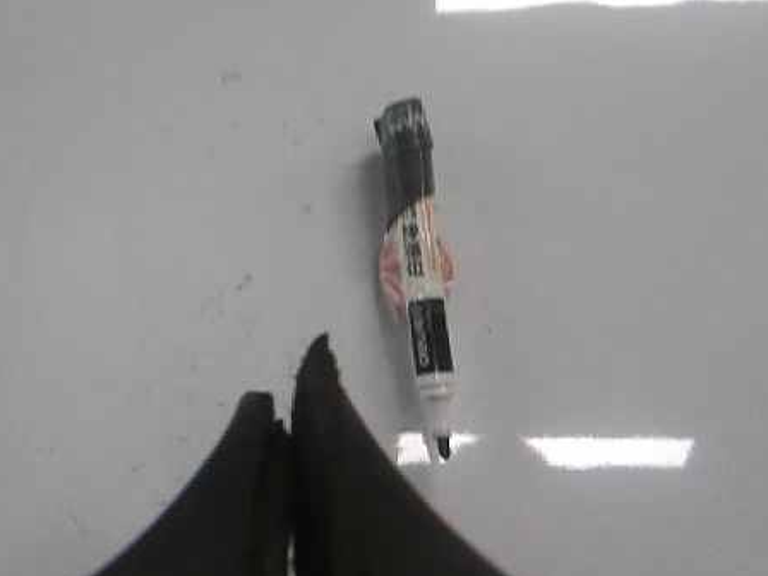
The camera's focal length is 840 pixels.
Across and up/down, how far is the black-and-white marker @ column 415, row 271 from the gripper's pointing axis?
Right 4.9cm / down 4.6cm.
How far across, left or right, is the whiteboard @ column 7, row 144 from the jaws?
Left 12.4cm.
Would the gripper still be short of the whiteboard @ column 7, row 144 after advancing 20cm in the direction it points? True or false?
True.
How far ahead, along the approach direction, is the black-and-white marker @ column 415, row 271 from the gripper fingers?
Approx. 20.7cm.
